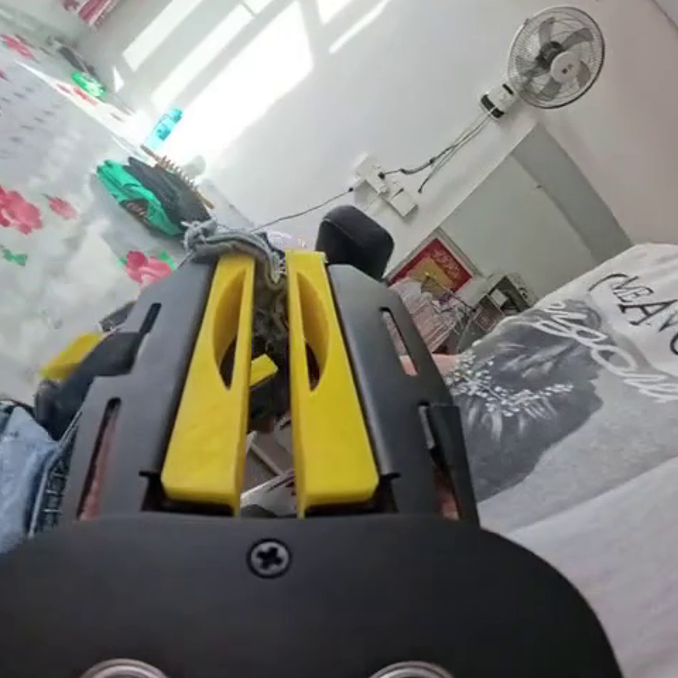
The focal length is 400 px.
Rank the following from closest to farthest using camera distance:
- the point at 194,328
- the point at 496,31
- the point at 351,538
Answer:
1. the point at 351,538
2. the point at 194,328
3. the point at 496,31

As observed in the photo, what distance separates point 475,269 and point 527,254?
0.270m

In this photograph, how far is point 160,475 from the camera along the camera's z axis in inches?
2.55

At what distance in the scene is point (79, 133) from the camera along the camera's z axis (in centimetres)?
97.7

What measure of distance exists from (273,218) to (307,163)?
0.304 metres

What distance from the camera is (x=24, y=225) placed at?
517 millimetres

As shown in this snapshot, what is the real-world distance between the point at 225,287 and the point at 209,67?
6.514 ft

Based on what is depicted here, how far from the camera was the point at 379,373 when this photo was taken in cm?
8.6

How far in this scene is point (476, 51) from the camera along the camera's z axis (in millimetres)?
1416

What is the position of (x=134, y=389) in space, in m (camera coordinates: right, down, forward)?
(-0.040, 0.011, 0.073)

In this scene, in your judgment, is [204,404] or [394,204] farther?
[394,204]

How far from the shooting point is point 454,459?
76mm

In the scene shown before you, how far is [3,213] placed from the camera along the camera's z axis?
18.97 inches

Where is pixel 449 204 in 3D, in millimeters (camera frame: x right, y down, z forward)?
(513, -584, 1692)

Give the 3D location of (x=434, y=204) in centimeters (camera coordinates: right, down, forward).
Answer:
(44.2, -58.7, 169.9)

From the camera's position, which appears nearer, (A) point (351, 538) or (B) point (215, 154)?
(A) point (351, 538)

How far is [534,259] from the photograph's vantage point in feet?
5.805

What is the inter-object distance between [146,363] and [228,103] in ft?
6.304

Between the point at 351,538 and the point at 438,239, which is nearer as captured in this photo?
the point at 351,538

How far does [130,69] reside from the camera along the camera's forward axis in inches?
59.99

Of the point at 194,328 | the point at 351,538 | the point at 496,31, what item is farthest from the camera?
the point at 496,31

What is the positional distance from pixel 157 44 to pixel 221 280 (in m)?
2.163

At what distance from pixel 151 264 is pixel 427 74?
1446 millimetres
